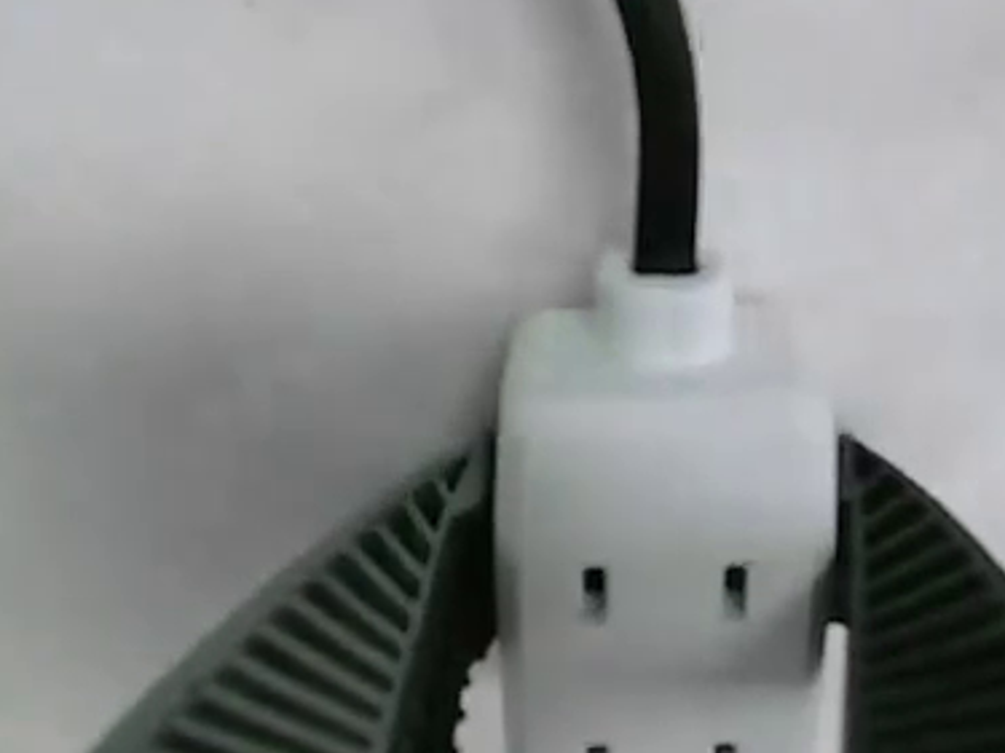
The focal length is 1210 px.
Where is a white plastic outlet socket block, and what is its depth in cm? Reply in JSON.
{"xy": [663, 467], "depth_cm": 10.9}
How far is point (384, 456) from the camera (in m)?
0.125
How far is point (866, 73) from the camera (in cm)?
10.7
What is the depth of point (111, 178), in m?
0.106
